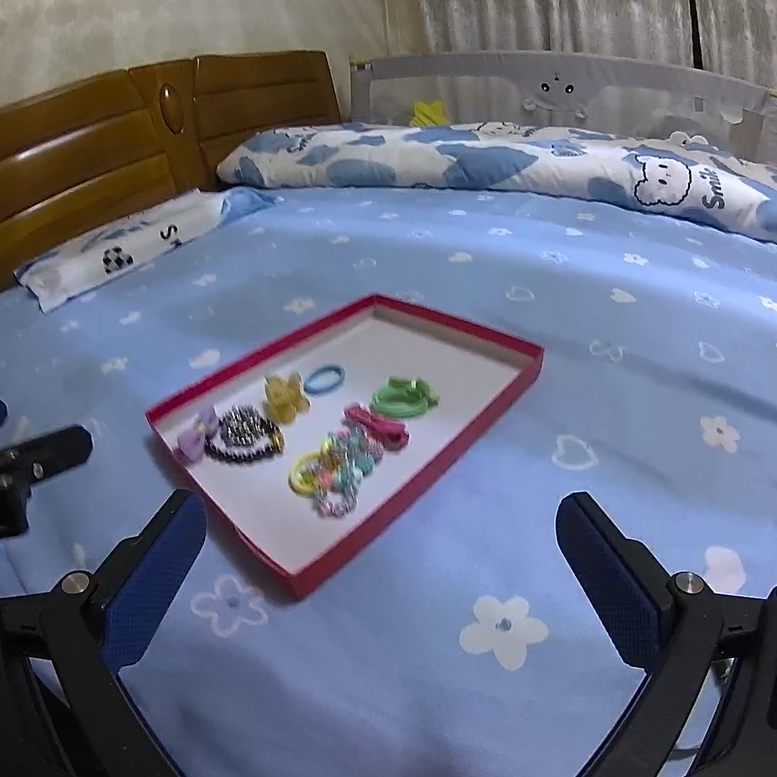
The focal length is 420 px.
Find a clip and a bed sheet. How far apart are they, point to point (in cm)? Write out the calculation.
Clip: at (286, 399), depth ≈ 33.3 cm
Bed sheet: at (678, 450), depth ≈ 26.4 cm
Difference in the image plane ≈ 31.1 cm
Depth difference = 33.3 - 26.4 = 6.9 cm
Total distance = √(difference in the image plane² + depth difference²) = √(31.1² + 6.9²) = 31.9 cm
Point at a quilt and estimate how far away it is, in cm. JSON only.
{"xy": [507, 166], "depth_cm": 94.1}
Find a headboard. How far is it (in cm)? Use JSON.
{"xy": [96, 156], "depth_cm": 96.2}
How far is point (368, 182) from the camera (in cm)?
111.1
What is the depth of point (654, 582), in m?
0.063
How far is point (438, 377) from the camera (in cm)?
37.7
